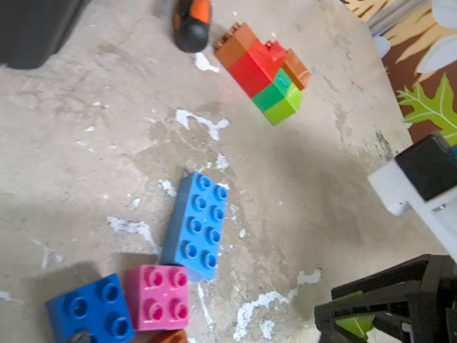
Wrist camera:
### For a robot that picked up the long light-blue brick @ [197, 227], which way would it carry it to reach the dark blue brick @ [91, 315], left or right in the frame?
left

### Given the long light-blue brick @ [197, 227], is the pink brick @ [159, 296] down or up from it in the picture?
down

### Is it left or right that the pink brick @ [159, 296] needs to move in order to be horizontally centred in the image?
right

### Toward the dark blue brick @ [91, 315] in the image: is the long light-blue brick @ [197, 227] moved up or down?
down

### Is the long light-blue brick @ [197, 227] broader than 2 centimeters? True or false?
true

